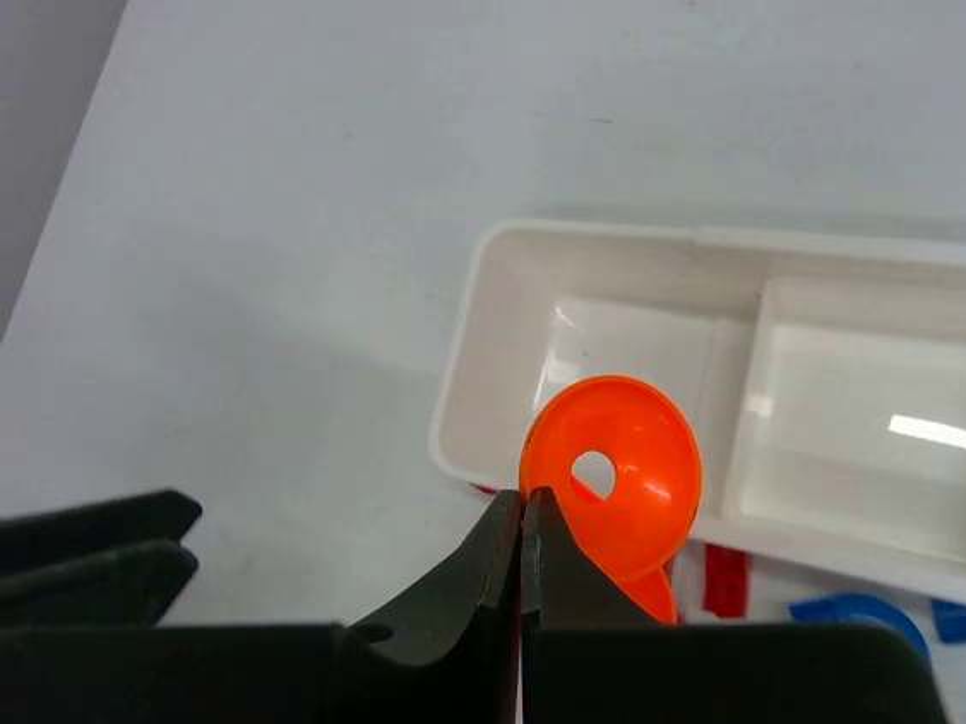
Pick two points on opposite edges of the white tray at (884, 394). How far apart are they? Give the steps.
True size ≈ 9.8 cm
Edges: (757, 553), (833, 237)
Size in pixels = √((833 - 757)² + (553 - 237)²) = 325 px
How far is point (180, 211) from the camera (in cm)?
41.8
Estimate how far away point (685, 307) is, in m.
0.28
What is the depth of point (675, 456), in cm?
16.5
